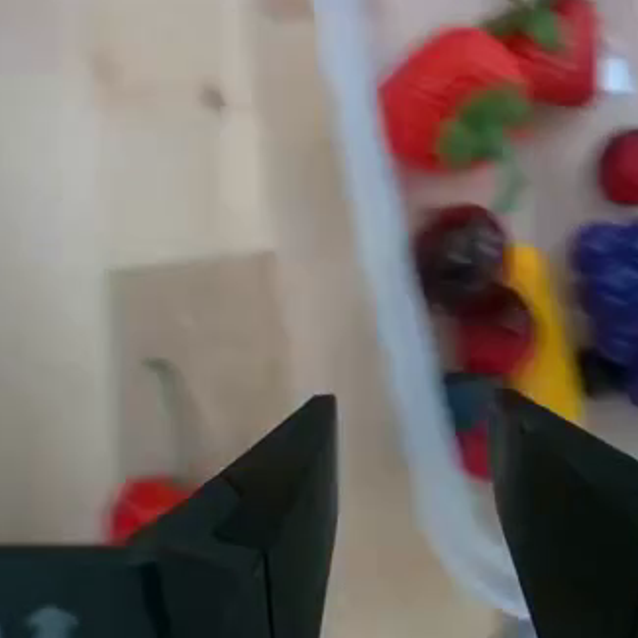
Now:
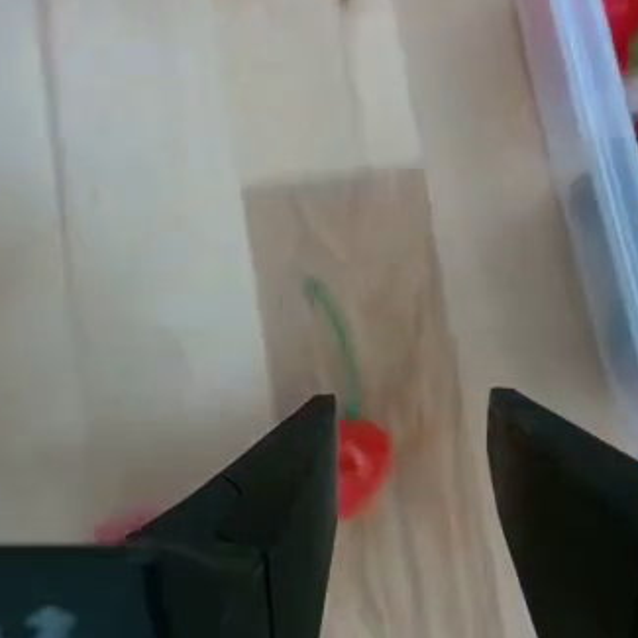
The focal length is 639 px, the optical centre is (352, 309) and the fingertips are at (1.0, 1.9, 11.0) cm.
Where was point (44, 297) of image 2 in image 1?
out of view
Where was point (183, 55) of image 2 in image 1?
[63, 150]
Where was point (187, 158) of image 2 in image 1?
[57, 243]
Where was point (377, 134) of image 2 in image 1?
[237, 225]
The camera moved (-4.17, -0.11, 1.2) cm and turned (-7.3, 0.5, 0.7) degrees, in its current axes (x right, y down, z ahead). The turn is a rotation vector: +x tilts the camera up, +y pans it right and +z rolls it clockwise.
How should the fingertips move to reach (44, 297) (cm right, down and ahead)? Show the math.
Same point in image 1: out of view, so can't triangulate
Estimated depth ≈ 15.0 cm
Right of the camera = (x - centre x) * depth / focal length = (44 - 352) * 15.0 / 639 = -7.2 cm
Down from the camera = (y - centre y) * depth / focal length = (297 - 309) * 15.0 / 639 = -0.3 cm
Offset = (right, down, depth) - fingertips = (-7.2, -0.3, 15.0) - (1.0, 1.9, 11.0) = (-8.2, -2.2, 4.0) cm
Is that point where the fingertips would close? no
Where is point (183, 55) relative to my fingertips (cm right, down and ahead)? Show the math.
Same point in image 1: (63, 150)
Lens distortion: small
With the camera's turn undone = (63, 150) rotated by (7.3, -0.5, -0.7) degrees = (42, 63)
Parallax in x = 42 - 183 = -141 px
Pixels from centre = 42 - 352 = -310 px
Depth = (focal length * move right - pixels from centre * move ahead) / parallax = (639 * (-4.17) - (-310) * 1.2) / (-141) = (-2664.63 - (-372)) / (-141) = -2292.63 / (-141) = 16.3 cm
Right of the camera = (x - centre x) * depth / focal length = (183 - 352) * 16.3 / 639 = -4.3 cm
Down from the camera = (y - centre y) * depth / focal length = (55 - 309) * 16.3 / 639 = -6.5 cm
Offset = (right, down, depth) - fingertips = (-4.3, -6.5, 16.3) - (1.0, 1.9, 11.0) = (-5.3, -8.4, 5.3) cm
Is that point where the fingertips would close? no
